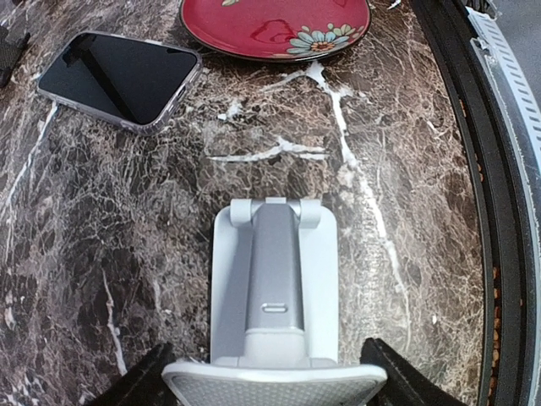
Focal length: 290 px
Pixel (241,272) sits 5.9 in from the camera.
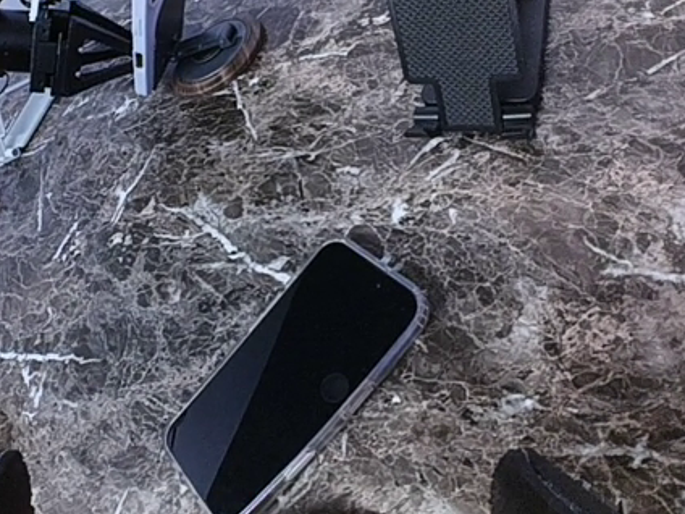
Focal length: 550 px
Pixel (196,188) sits 14.9 in from the camera.
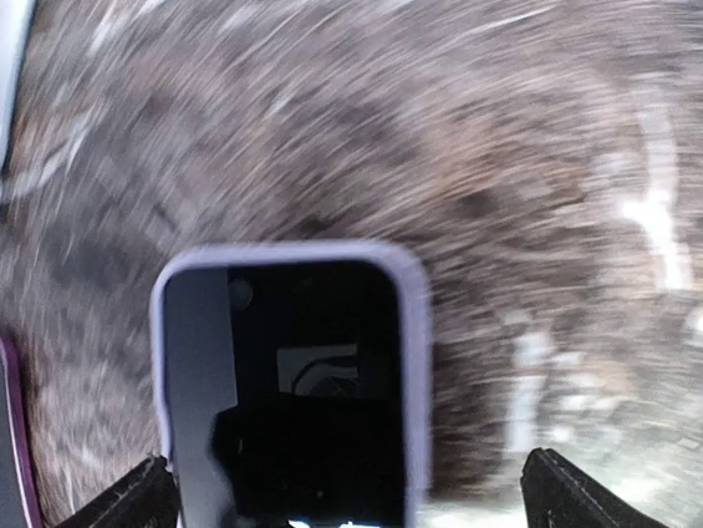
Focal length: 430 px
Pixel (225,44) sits 5.2 in from the camera.
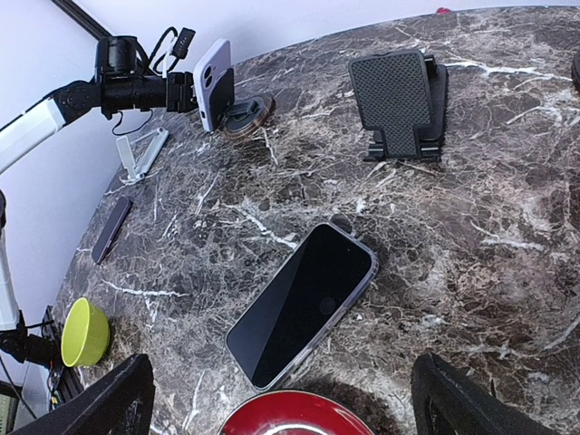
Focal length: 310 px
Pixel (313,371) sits 8.8 in from the camera.
